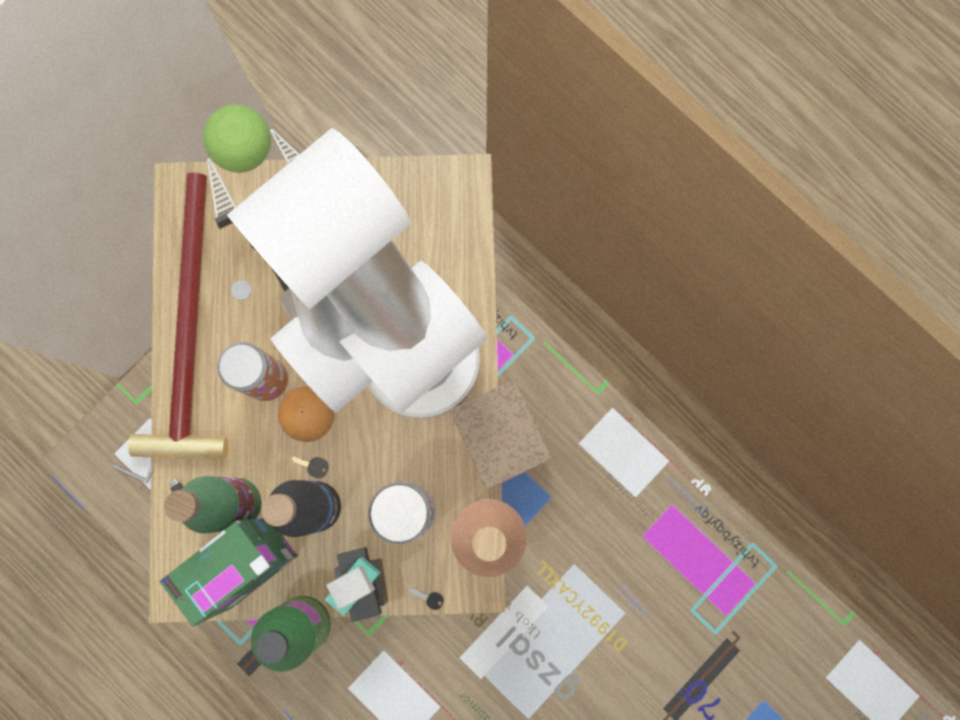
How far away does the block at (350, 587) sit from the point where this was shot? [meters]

1.07

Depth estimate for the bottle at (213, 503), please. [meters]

1.05

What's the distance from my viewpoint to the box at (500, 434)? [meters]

1.15

